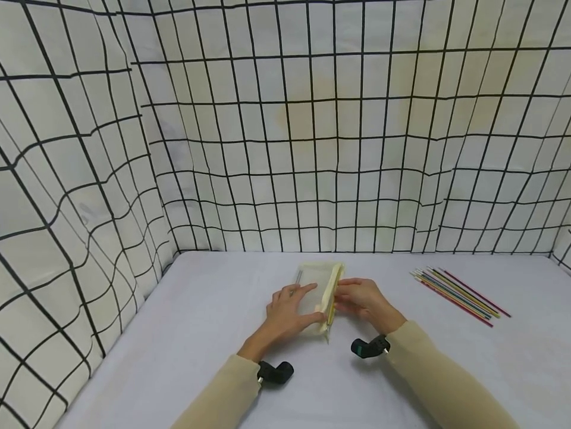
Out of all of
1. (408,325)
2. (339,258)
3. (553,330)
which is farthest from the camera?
(339,258)

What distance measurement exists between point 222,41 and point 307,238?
0.51 meters

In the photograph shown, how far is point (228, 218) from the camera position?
75.7cm

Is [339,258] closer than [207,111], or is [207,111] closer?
[207,111]

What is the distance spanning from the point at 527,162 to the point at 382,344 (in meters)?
0.52

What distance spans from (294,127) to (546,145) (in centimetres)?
52.5

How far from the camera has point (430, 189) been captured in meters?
0.63

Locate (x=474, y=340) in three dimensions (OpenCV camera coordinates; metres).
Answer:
(0.360, 0.268, 0.518)

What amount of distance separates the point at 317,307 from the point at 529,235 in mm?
575

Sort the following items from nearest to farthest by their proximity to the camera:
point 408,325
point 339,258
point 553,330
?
point 408,325 → point 553,330 → point 339,258

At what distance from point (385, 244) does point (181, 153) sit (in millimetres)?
565

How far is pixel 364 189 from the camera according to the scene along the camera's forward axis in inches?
26.63

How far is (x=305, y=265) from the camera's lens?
2.405 ft

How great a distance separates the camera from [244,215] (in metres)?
0.74

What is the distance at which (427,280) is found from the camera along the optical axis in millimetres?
649

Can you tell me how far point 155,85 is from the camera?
0.63 meters

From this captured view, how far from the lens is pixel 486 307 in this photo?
1.871 feet

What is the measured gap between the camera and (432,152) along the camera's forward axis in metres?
0.59

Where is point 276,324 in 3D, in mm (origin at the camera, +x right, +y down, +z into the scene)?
(-14, 212, 507)

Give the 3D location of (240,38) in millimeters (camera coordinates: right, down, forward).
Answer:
(-81, -352, 534)

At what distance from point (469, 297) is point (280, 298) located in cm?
41.4

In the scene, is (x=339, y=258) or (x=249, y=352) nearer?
(x=249, y=352)

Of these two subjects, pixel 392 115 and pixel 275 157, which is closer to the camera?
pixel 392 115
